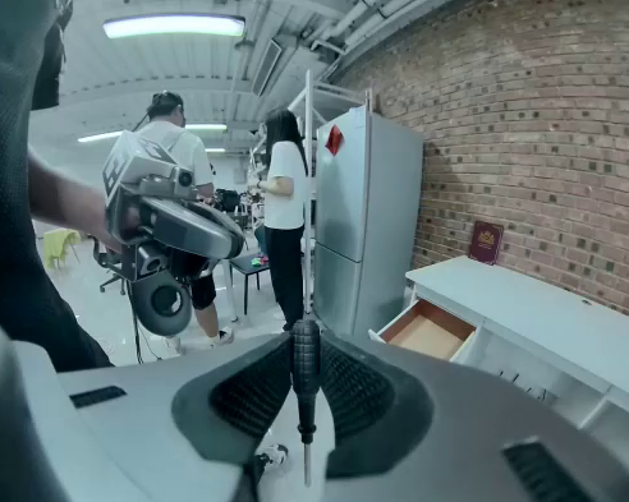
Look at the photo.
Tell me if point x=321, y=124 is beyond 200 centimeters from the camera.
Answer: no
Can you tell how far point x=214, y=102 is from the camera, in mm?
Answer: ~2909 millimeters
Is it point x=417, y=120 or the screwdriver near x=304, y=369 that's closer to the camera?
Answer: the screwdriver near x=304, y=369
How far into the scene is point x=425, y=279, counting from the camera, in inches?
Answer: ~29.4 inches
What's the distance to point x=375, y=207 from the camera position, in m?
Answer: ~1.039 meters
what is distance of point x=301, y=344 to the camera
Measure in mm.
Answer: ~112 millimeters
